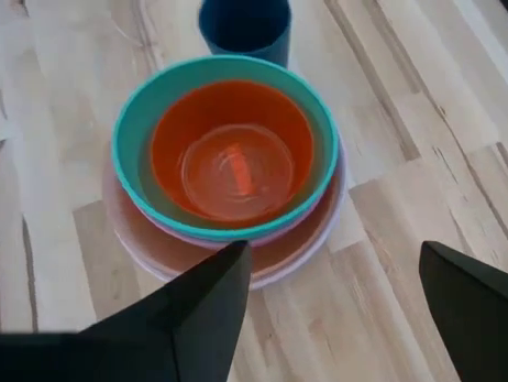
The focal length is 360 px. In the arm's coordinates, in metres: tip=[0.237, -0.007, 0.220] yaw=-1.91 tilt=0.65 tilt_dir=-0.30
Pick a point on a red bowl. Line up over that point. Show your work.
Red bowl: at (232, 149)
Going straight down, the gripper lands at: (323, 292)
Error right in the image ≈ -0.077 m
Error up in the image ≈ 0.116 m
Image right, in the arm's axes = (cos(yaw), sin(yaw)) = (cos(-1.91), sin(-1.91)) = (-0.333, -0.943)
Image up, in the arm's axes = (-sin(yaw), cos(yaw)) = (0.943, -0.333)
Move = error right × image right + error up × image up = -0.077 × (-0.333, -0.943) + 0.116 × (0.943, -0.333) = (0.135, 0.034) m
Goal = tip + move = (0.237, -0.007) + (0.135, 0.034) = (0.372, 0.027) m
Length of the move = √(0.135² + 0.034²) = 0.139 m
Lined up to begin with (within 0.02 m)? 0.139 ≥ 0.02, so no
